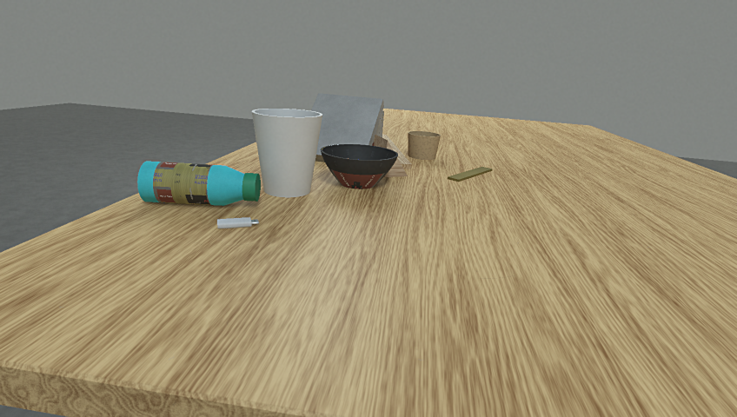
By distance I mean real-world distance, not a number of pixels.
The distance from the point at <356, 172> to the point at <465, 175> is 20.5 centimetres.
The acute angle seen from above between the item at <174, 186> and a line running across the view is 2 degrees.
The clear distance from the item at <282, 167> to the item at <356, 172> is 1.3 centimetres.
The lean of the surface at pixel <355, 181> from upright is 38 degrees.
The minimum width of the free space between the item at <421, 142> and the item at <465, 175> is 8.7 centimetres.
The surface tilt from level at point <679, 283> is 0 degrees.
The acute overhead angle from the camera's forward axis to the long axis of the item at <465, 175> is 39 degrees.
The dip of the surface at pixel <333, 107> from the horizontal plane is 40 degrees.
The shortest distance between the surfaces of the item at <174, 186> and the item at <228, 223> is 3.6 centimetres.
